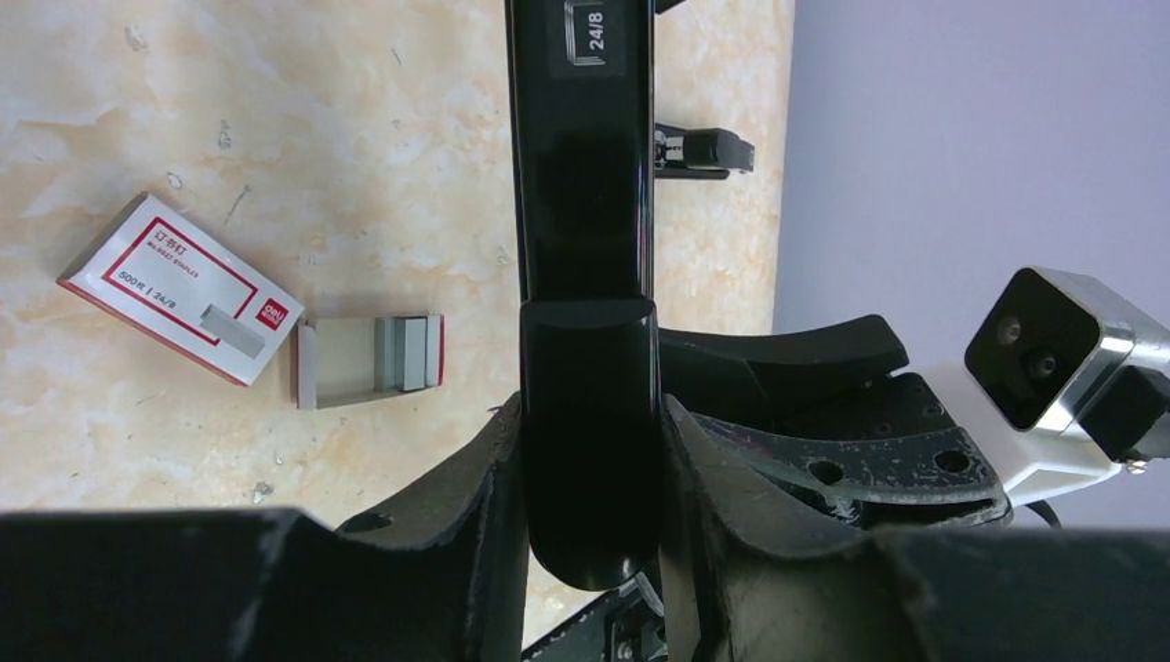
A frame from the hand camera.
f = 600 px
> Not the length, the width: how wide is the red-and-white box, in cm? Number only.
3.9
